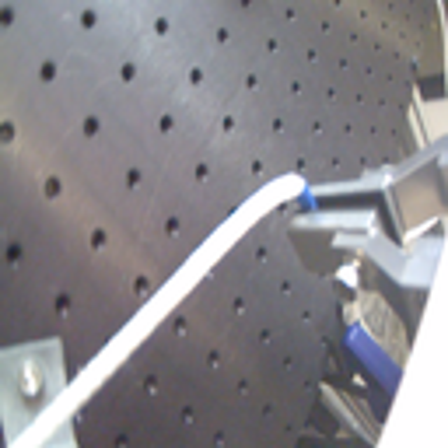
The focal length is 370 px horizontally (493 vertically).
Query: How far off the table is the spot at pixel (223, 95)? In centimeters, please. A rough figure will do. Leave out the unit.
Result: 0
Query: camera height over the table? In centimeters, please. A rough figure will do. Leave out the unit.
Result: 15
